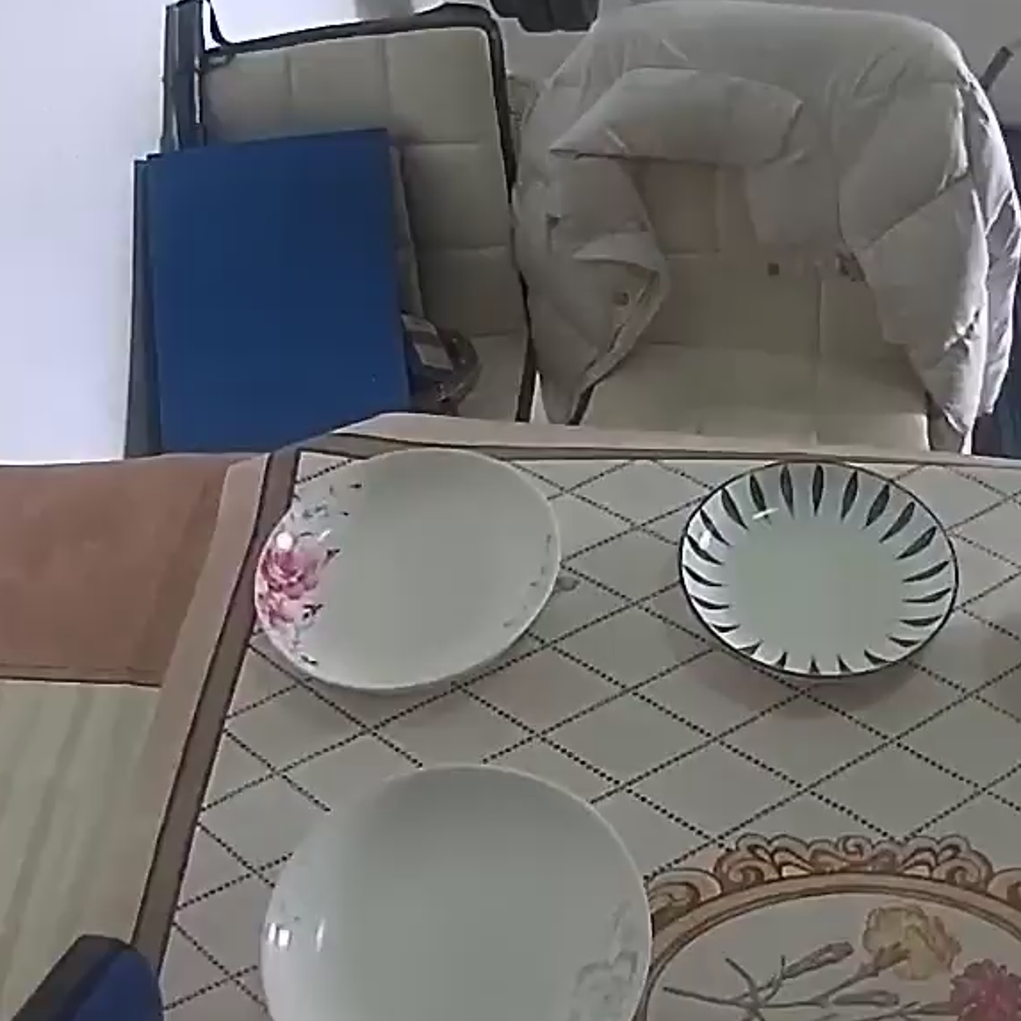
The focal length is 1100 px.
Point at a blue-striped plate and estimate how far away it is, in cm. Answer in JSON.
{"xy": [825, 574], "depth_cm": 71.8}
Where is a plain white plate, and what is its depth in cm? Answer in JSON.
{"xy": [460, 927], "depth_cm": 58.4}
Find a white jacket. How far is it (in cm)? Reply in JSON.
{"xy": [856, 130], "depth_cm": 108.4}
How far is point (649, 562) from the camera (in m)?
0.74
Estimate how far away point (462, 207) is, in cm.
126.3
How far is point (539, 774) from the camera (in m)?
0.64
